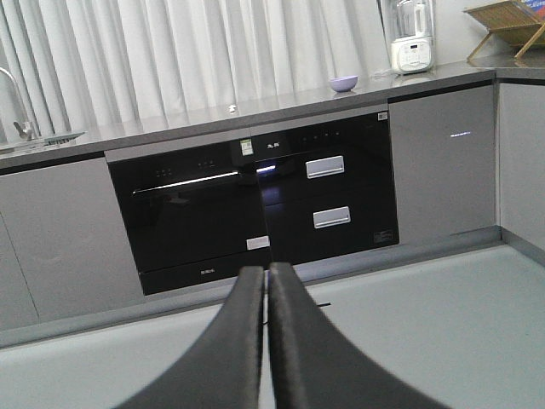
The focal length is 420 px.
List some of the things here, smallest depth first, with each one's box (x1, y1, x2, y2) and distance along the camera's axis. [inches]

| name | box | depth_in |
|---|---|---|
| black oven | [110, 140, 271, 295] | 70.0 |
| black oven | [252, 112, 399, 264] | 71.7 |
| purple bowl | [329, 75, 358, 92] | 72.2 |
| wooden dish rack | [464, 0, 545, 60] | 78.6 |
| white blender | [389, 0, 434, 74] | 80.2 |
| silver faucet | [0, 67, 35, 141] | 82.7 |

